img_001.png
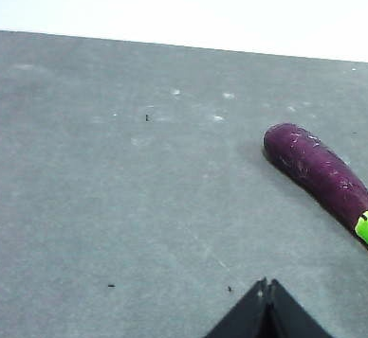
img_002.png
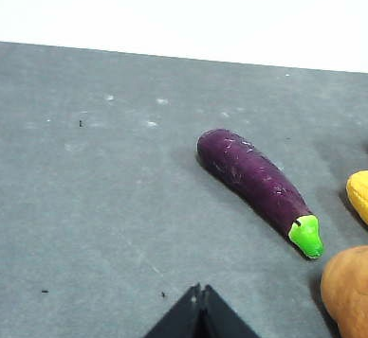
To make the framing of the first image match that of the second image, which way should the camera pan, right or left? right
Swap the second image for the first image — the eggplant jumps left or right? right
